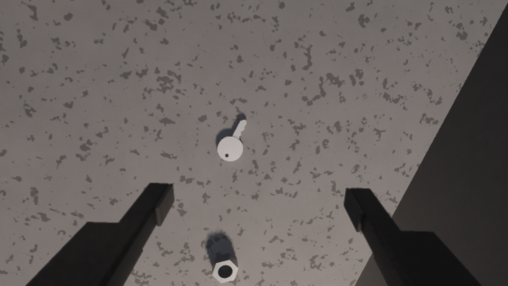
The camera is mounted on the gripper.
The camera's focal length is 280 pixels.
**What depth does the camera see the nut at <226, 273> at in millimeters?**
319

**Which sits in front relative to the camera, point <504, 154> or the key at <232, 143>?**
key at <232, 143>

**Which is farther out, point <502, 137> or point <266, 142>?**
point <502, 137>

**distance camera point <58, 194>
Give it in millimeters.**
283

**Estimate the camera's range to point <367, 168>. Give it in millimeters.**
325

**The nut at <226, 273> from the key at <232, 143>, distance in millimeters?**
149

**Camera-to-point <154, 258> range in millimeters?**
310

**What's the length of the vector from point <504, 154> to point <367, 168> in millimeters?**
1300

